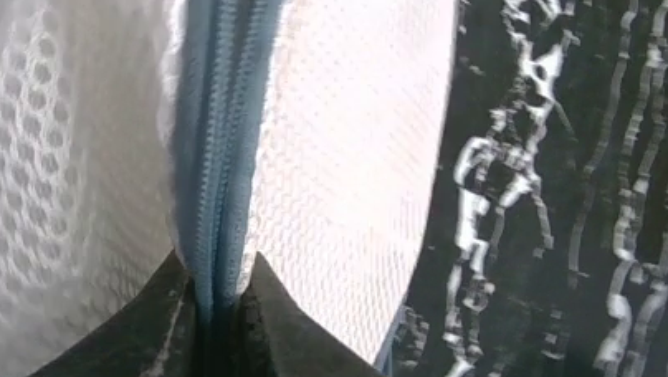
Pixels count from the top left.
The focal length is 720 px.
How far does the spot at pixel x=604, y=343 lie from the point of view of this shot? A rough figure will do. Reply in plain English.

I'd estimate 418 millimetres.

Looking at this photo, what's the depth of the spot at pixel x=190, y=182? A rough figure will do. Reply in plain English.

94 millimetres or so.

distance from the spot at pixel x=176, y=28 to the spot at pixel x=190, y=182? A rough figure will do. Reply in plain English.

Approximately 20 millimetres.

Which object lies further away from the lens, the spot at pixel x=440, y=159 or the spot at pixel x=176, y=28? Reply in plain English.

The more distant is the spot at pixel x=440, y=159.

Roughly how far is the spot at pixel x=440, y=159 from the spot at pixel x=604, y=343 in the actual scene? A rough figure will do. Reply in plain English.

The distance is about 201 millimetres.

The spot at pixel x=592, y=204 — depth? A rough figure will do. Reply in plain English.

The depth is 365 millimetres.

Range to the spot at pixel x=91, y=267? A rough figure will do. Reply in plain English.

The camera is 100 millimetres from the spot at pixel x=91, y=267.

